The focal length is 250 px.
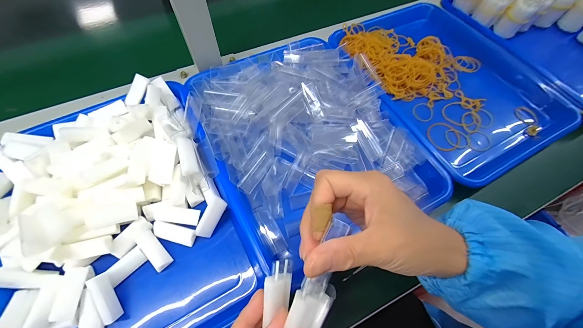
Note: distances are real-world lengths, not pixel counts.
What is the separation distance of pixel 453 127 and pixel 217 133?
33.8 cm

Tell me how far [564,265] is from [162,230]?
1.202 ft

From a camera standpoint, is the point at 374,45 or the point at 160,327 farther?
the point at 374,45

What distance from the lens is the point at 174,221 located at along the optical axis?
0.28m

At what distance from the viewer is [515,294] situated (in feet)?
0.61

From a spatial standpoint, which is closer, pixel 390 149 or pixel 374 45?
pixel 390 149

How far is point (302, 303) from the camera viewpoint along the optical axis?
183 millimetres

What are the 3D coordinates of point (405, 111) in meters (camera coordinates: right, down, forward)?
(0.164, -0.076, 0.361)

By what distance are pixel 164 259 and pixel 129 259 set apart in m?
0.04

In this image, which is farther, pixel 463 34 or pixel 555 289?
pixel 463 34

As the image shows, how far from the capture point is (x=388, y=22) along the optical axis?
515 millimetres

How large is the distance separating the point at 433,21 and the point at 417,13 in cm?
3.6

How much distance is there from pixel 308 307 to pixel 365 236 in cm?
6.7

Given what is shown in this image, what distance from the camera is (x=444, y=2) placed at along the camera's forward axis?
472mm

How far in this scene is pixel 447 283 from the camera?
19.9 cm

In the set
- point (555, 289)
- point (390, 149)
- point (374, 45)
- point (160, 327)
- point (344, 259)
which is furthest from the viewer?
point (374, 45)

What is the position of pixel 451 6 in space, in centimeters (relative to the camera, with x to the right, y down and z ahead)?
(29.6, -29.0, 46.2)

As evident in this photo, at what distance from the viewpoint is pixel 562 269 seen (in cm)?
19.2

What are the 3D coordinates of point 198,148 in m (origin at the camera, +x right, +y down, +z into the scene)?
(-0.118, -0.019, 0.317)

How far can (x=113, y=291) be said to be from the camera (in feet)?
0.82

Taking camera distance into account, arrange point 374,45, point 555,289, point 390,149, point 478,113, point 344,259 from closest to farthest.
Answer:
1. point 344,259
2. point 555,289
3. point 390,149
4. point 478,113
5. point 374,45

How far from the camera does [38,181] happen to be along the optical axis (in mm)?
272
